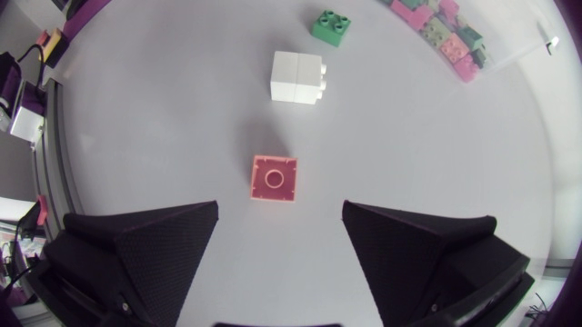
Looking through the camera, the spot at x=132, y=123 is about 17.6 cm away.
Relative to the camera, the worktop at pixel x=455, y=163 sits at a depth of 16.9 cm.
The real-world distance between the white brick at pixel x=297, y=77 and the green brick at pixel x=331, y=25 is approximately 8.5 cm.
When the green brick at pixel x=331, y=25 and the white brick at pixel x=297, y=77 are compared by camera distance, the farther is the green brick.
